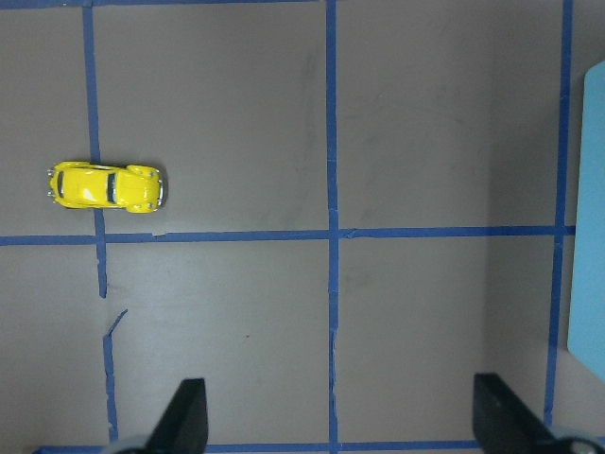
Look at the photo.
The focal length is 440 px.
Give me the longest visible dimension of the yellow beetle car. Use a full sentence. The span of the yellow beetle car along its longest direction is 10.8 cm.
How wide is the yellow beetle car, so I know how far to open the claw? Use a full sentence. A grasp on the yellow beetle car requires a jaw opening of about 4.0 cm.
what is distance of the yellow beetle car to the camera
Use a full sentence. The depth of the yellow beetle car is 42.4 cm.
